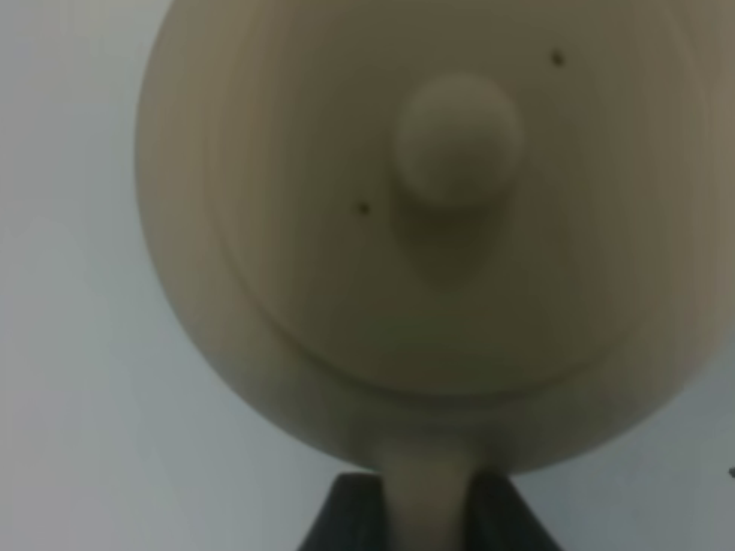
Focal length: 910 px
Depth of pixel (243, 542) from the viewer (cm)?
27.6 cm.
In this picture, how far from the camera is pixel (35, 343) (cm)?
30.6 cm.
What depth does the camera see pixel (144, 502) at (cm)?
29.1 cm.
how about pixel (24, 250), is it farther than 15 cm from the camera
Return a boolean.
True
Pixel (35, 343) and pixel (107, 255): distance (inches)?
1.7 in.
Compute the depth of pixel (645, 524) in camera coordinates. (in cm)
24.4 cm.
